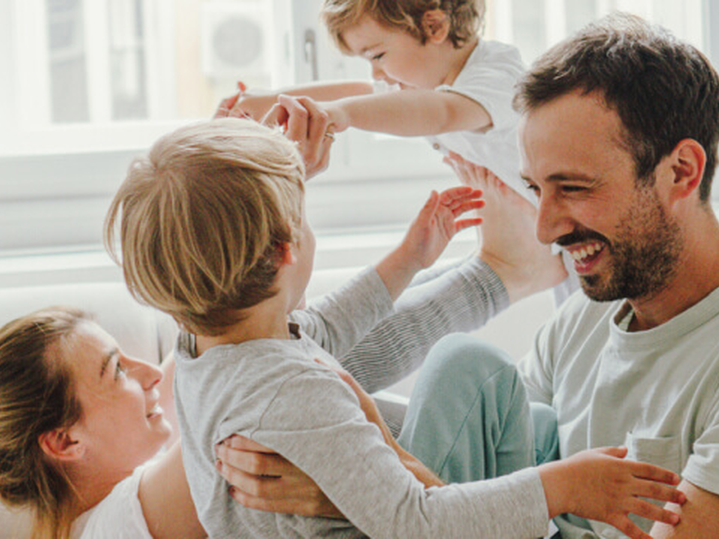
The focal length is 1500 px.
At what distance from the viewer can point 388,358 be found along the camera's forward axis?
5.45 feet

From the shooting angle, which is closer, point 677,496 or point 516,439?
point 677,496

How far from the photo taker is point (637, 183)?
51.6 inches

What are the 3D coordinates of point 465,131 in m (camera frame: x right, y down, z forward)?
(0.12, -0.16, 1.75)

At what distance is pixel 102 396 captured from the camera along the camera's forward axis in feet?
5.30

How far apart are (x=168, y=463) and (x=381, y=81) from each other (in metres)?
0.68

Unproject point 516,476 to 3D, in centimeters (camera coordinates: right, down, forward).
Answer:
(13, 17, 126)

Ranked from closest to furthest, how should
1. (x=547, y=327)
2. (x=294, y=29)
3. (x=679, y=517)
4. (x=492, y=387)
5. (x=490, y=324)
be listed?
(x=679, y=517)
(x=492, y=387)
(x=547, y=327)
(x=490, y=324)
(x=294, y=29)

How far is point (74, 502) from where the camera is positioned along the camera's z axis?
1623 mm

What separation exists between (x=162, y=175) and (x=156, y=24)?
1440 mm

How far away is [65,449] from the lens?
5.20 ft

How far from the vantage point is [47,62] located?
2639mm

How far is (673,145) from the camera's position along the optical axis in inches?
51.5

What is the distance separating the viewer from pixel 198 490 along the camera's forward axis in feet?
4.49

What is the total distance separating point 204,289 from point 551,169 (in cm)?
32

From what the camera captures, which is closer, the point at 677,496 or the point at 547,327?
the point at 677,496

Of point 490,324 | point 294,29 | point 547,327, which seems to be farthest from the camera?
point 294,29

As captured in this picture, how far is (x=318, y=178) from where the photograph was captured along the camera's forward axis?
2.62 metres

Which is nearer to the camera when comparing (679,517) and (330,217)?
(679,517)

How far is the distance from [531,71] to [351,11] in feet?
1.53

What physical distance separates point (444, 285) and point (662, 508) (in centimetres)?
57

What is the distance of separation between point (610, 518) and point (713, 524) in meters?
0.09

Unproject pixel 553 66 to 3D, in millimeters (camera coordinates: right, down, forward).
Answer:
(172, -180, 1329)
